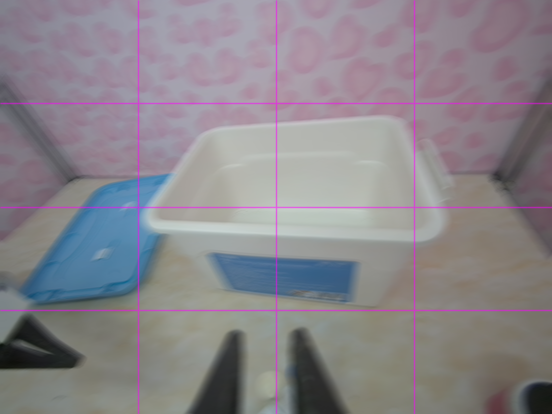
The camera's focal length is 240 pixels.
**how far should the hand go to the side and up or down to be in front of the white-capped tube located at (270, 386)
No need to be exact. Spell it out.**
right five millimetres, down eighty-two millimetres

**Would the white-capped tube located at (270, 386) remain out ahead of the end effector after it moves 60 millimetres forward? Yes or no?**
no

